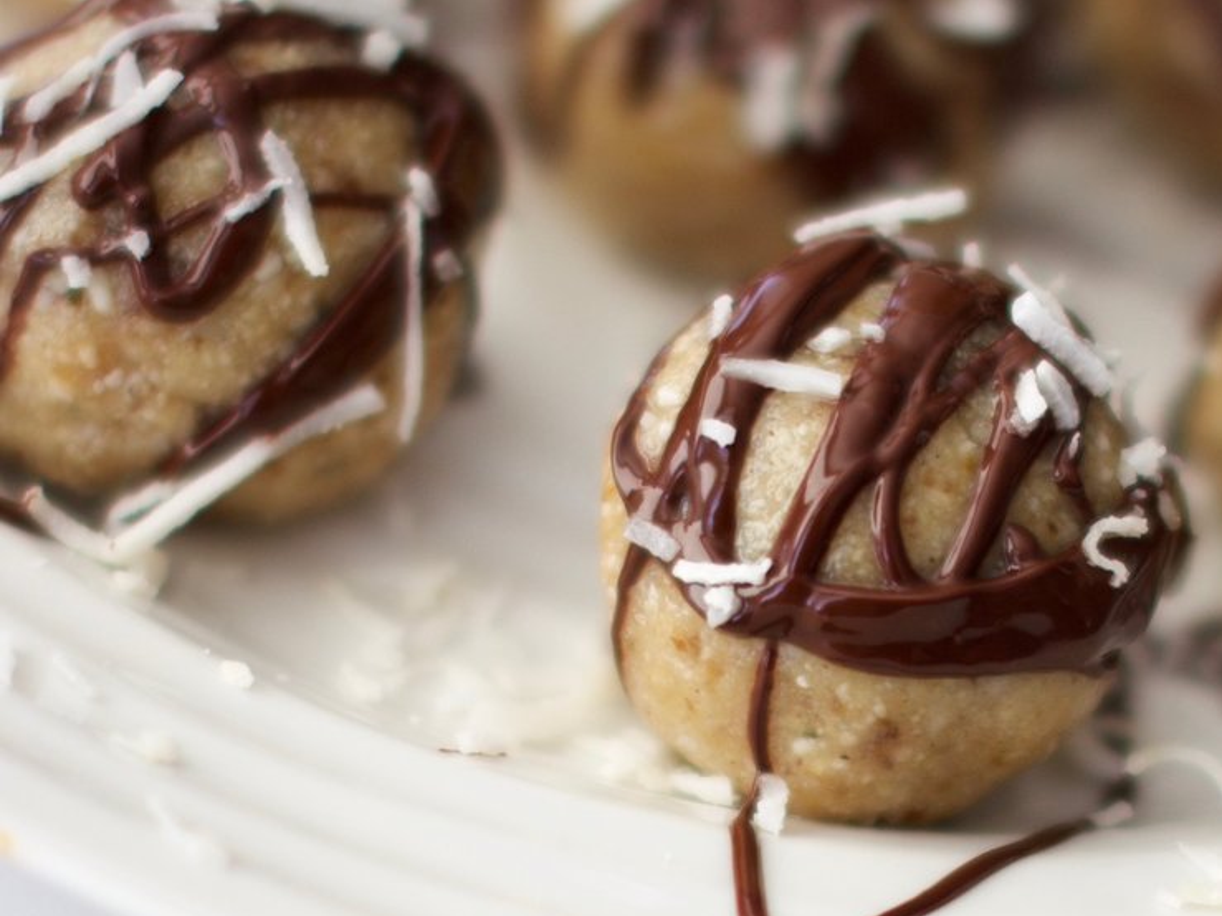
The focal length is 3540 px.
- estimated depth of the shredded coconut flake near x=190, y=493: 216mm
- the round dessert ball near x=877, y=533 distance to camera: 205mm
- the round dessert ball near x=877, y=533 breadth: 34mm
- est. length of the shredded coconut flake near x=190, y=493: 22mm
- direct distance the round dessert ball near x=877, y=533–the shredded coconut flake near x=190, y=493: 43mm
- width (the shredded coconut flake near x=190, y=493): 2mm
